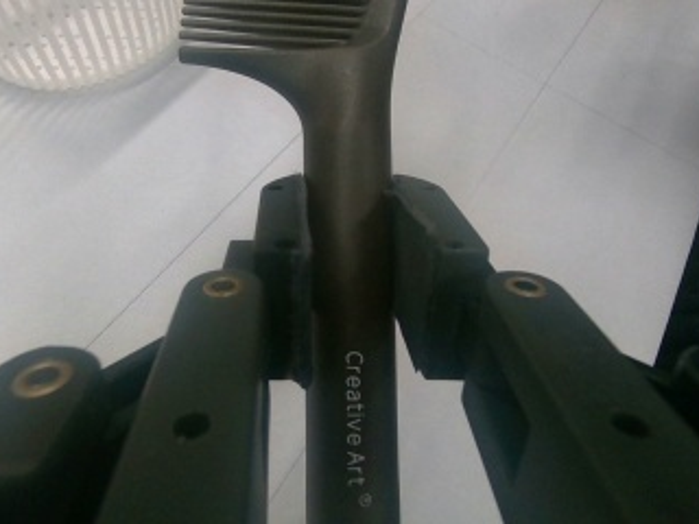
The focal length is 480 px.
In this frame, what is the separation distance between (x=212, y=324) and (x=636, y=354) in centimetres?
21.9

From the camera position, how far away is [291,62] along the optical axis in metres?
0.090

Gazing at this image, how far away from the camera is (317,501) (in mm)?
94

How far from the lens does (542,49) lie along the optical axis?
0.316 m

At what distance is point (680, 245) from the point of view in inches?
10.22

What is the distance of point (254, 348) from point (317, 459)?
0.041m

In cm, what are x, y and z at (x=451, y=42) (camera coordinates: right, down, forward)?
(6.4, -13.9, 30.4)

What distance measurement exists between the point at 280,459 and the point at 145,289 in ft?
0.294

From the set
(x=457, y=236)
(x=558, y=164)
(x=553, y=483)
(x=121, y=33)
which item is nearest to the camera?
(x=553, y=483)

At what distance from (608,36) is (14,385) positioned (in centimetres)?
39.1

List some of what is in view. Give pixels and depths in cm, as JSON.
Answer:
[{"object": "dark comb", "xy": [348, 164], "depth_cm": 9.3}]

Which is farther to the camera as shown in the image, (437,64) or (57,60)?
(437,64)

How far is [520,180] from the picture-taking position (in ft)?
0.855

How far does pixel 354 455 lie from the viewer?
0.092m

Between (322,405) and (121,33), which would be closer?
(322,405)

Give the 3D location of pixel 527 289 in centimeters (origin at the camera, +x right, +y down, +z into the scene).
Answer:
(3.0, 0.5, 8.3)

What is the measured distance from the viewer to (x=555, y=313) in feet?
0.247

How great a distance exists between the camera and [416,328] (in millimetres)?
90
